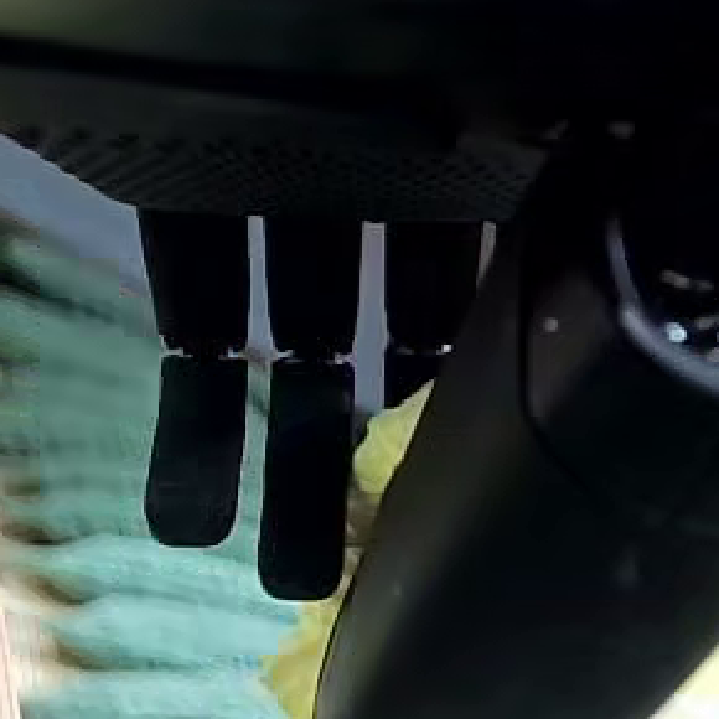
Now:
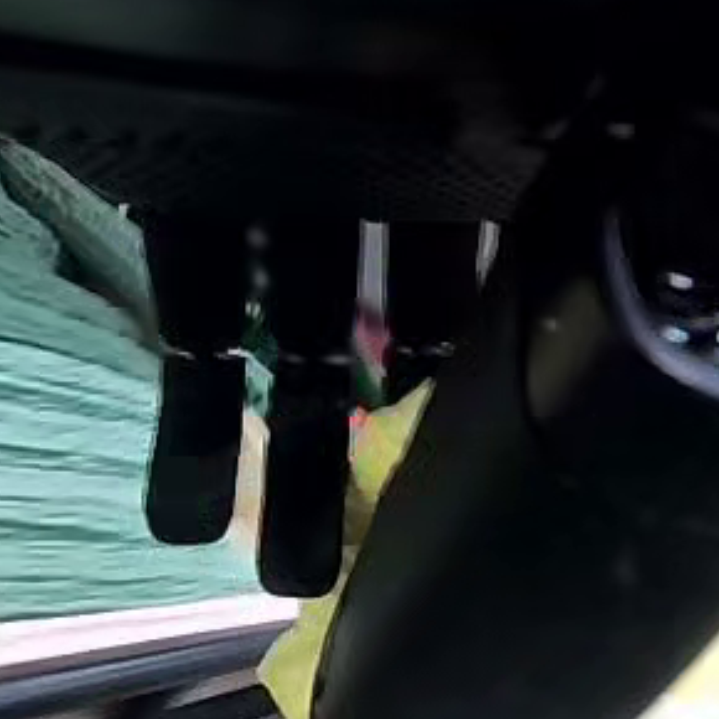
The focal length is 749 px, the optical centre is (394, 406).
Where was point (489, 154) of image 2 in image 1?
on the gripper
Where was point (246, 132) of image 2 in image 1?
on the gripper
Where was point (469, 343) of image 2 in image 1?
on the gripper
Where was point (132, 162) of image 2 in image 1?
on the gripper
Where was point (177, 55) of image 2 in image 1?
on the gripper
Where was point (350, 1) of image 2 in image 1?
on the gripper
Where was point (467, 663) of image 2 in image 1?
on the gripper
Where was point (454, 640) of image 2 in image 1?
on the gripper
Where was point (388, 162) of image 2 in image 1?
on the gripper
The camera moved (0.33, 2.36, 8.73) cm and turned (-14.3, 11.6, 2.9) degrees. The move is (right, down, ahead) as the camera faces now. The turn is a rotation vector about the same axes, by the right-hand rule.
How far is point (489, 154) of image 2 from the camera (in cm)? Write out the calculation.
Same point in image 1: it moves with the camera, so can't triangulate
Depth by eye: about 6.4 cm
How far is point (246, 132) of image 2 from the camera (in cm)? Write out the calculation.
Same point in image 1: it moves with the camera, so can't triangulate
Depth by eye: about 6.1 cm
